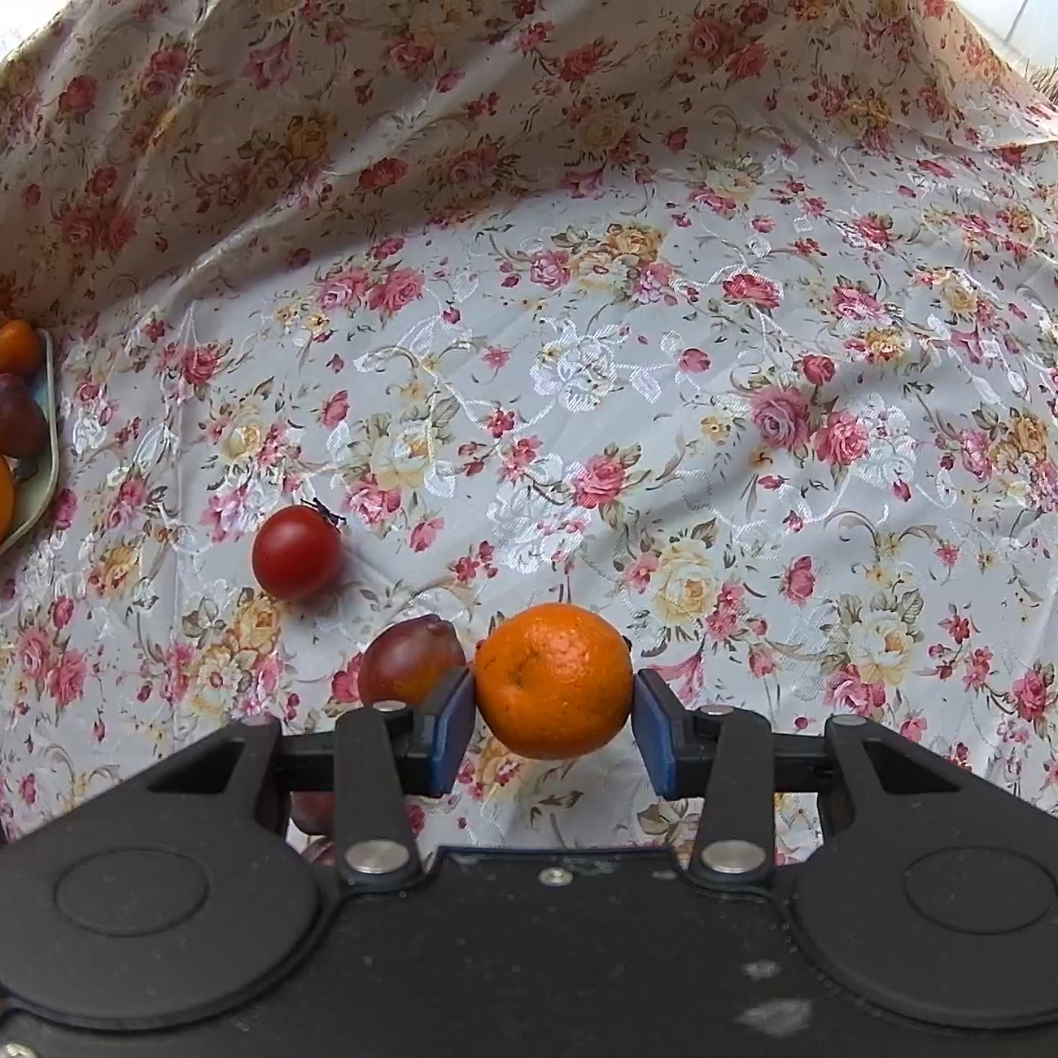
Question: Does the small orange at (x=553, y=670) stretch wider than 22mm? (Y/N)
Answer: Y

Question: Which is farther away in this picture, the floral cloth at (x=721, y=328) or the small orange at (x=553, y=670)?
Answer: the floral cloth

Question: Can you tell how far the tomato at (x=296, y=545) is from the camera?
Answer: 196mm

